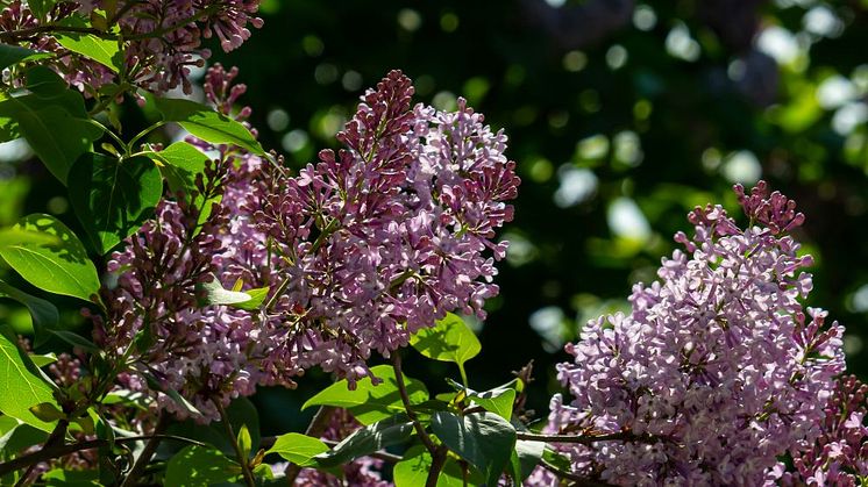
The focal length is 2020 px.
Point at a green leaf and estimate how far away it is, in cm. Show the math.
Position in the image: (370, 395)
Edge pixels: (301, 406), (427, 391)
Apparent span = √((427 - 301)² + (406 - 391)²) = 127 px
True span ≈ 6.0 cm
Depth = focal length × true span / apparent span = 2020 × 6.0 / 127 = 95.4 cm
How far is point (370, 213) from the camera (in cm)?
87.7
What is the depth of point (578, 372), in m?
0.957
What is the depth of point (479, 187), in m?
0.898
